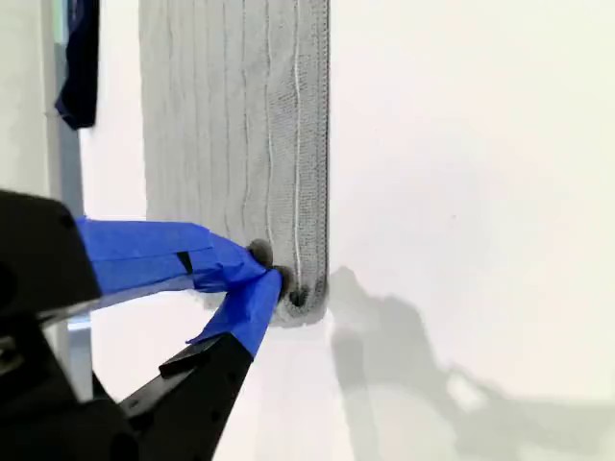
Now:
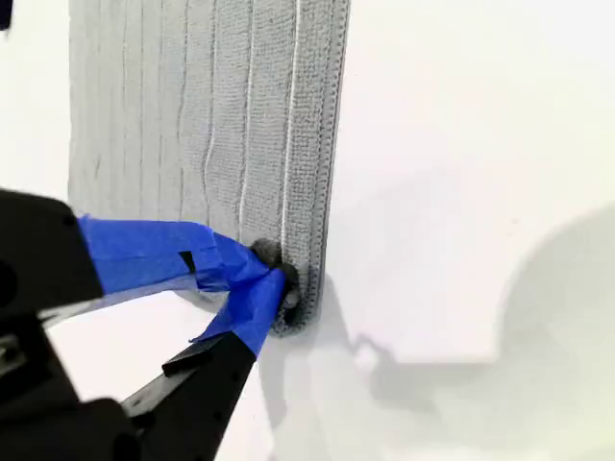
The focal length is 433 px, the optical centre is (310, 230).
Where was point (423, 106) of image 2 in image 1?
[386, 144]
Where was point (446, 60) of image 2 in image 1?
[396, 111]
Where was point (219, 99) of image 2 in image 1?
[252, 158]
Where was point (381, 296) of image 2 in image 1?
[376, 290]
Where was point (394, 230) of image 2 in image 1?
[379, 237]
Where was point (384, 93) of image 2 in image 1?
[361, 139]
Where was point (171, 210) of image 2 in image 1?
hidden
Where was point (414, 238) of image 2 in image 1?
[392, 241]
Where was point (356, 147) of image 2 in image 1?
[348, 179]
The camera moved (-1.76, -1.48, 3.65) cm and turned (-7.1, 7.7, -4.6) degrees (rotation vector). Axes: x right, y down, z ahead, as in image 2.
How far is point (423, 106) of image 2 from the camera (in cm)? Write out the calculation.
Same point in image 1: (386, 144)
Lens distortion: small
Corrected for the turn = (386, 144) rotated by (7.1, -7.7, 4.6) degrees = (337, 93)
Disparity in x = 337 − 423 = -86 px
Pixels from centre = 337 − 310 = 27 px
Depth = (focal length × move right − pixels from centre × move ahead) ÷ disparity = (433 × (-1.76) − 27 × 3.65) ÷ (-86) = (-762.08 − 98.55) ÷ (-86) = -860.63 ÷ (-86) = 10.0 cm
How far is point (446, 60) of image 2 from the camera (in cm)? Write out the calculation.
Same point in image 1: (396, 111)
Lens distortion: small
Corrected for the turn = (396, 111) rotated by (7.1, -7.7, 4.6) degrees = (351, 59)
Disparity in x = 351 − 446 = -95 px
Pixels from centre = 351 − 310 = 41 px
Depth = (focal length × move right − pixels from centre × move ahead) ÷ disparity = (433 × (-1.76) − 41 × 3.65) ÷ (-95) = (-762.08 − 149.65) ÷ (-95) = -911.73 ÷ (-95) = 9.6 cm
